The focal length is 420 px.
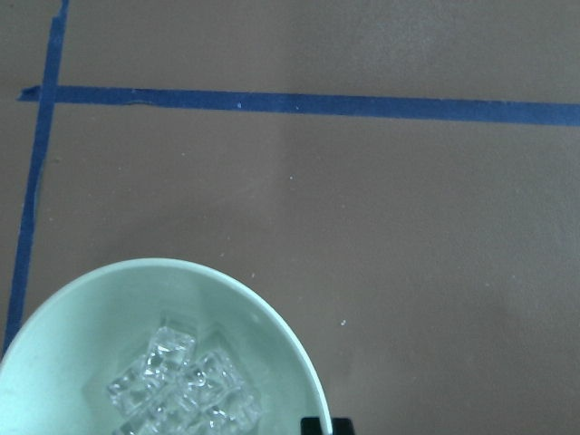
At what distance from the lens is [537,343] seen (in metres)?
0.183

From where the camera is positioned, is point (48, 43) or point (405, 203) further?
point (48, 43)

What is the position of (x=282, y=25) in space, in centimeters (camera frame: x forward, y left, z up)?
(21.5, 0.5, 9.8)

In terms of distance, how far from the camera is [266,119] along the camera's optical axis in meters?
0.212

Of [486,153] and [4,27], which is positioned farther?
[4,27]

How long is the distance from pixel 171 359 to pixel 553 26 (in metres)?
0.234

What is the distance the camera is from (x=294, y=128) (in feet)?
0.687

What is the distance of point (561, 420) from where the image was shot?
17.8 cm

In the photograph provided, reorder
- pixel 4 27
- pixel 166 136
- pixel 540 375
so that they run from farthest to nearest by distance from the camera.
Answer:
pixel 4 27
pixel 166 136
pixel 540 375

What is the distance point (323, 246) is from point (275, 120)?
2.69 inches

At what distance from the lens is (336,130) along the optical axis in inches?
8.09

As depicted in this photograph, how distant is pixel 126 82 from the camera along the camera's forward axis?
228 mm

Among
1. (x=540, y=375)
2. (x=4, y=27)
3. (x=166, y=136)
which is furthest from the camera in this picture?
(x=4, y=27)

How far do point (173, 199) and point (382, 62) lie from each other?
0.126 metres

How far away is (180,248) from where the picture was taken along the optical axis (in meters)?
0.214

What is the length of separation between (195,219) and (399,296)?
107mm

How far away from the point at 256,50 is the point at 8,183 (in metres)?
0.158

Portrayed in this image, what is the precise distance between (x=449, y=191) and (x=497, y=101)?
0.047 m

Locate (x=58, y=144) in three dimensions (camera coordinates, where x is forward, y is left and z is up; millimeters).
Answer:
(232, 129, 40)

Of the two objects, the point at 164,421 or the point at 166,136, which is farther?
the point at 166,136

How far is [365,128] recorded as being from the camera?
20.3 centimetres

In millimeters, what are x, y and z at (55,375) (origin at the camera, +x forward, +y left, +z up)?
(180, 101, -69)

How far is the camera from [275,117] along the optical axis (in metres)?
0.211
